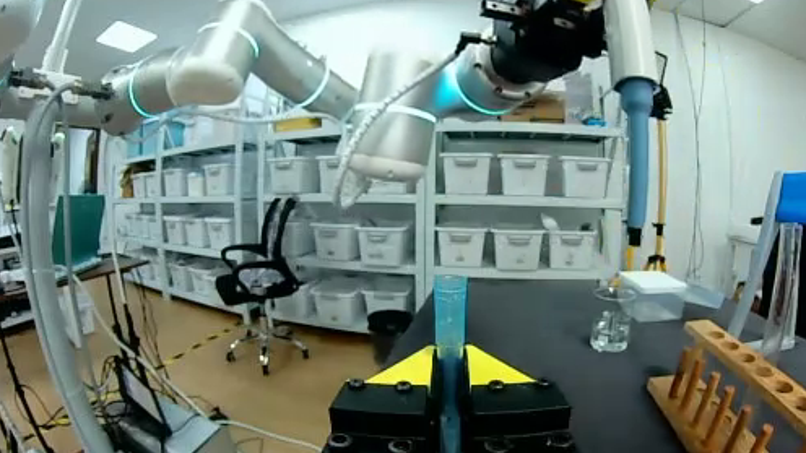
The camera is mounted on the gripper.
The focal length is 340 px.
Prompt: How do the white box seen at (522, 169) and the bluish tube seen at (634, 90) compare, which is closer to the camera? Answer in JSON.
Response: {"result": "bluish tube"}

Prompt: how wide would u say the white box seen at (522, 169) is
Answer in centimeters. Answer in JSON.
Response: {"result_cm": 24.0}

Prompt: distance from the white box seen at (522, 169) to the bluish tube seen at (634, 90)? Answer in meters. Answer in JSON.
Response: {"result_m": 1.758}

